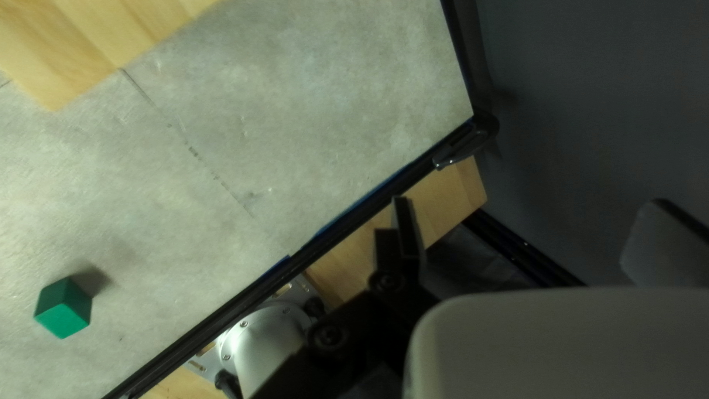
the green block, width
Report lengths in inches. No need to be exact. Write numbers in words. Two inches
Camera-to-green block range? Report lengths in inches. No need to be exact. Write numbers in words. Fourteen inches
